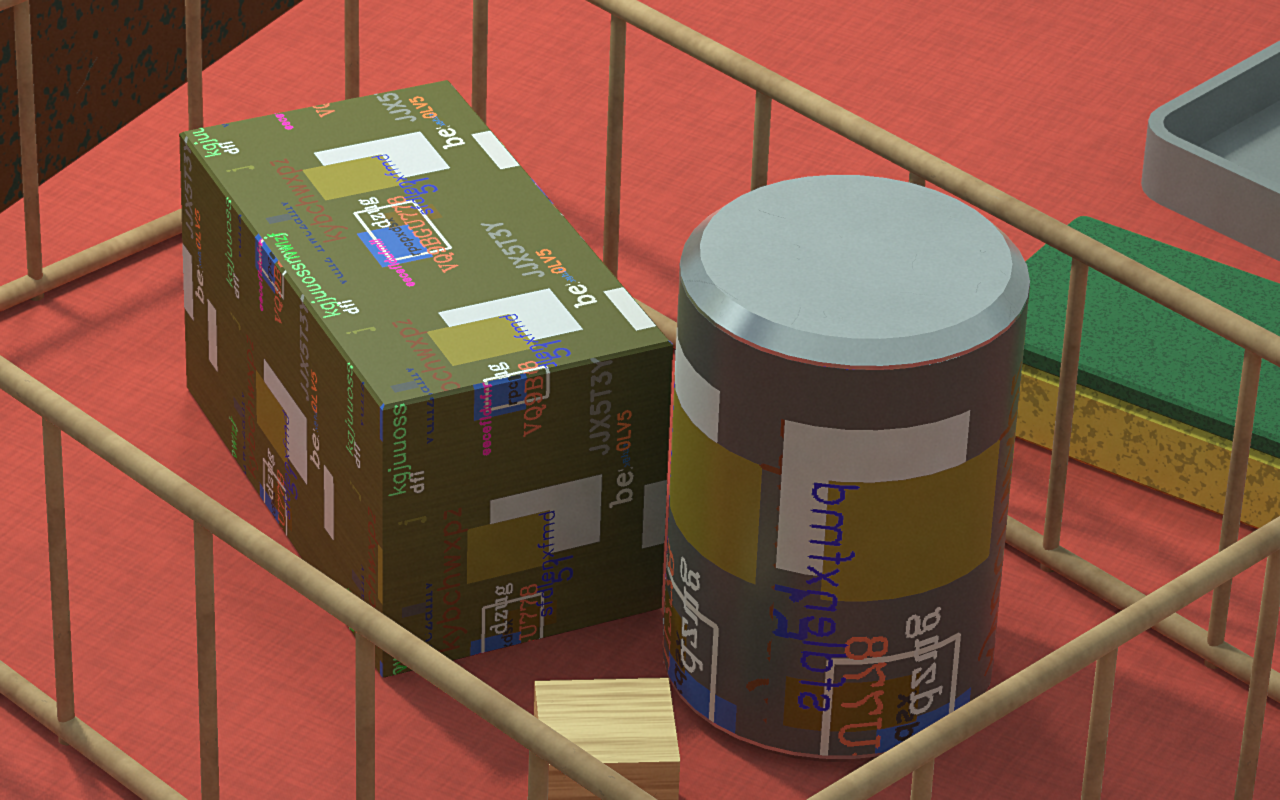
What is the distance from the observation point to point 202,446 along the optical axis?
1.044m

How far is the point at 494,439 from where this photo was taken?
947 millimetres

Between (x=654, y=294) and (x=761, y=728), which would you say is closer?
(x=761, y=728)

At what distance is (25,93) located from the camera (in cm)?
106.3

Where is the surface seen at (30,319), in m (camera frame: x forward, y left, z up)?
(1.089, 0.153, 0.020)

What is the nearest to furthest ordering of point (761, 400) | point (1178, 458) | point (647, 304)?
point (761, 400)
point (1178, 458)
point (647, 304)

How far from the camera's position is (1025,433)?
3.459 ft

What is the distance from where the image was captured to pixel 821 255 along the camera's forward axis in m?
0.916

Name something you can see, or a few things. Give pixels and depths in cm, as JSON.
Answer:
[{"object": "block", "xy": [614, 731], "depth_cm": 91.1}, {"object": "can", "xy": [840, 462], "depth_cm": 90.2}]

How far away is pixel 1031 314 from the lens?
3.456 feet

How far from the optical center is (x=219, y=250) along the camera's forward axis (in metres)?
1.015

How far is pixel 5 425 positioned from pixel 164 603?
8.4cm

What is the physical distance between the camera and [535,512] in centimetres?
96.3

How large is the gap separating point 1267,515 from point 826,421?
16.9 centimetres

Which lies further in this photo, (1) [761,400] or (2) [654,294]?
(2) [654,294]

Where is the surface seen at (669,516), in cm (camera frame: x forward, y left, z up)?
(95.1, -0.6, -2.5)

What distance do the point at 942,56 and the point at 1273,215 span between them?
5.12 inches
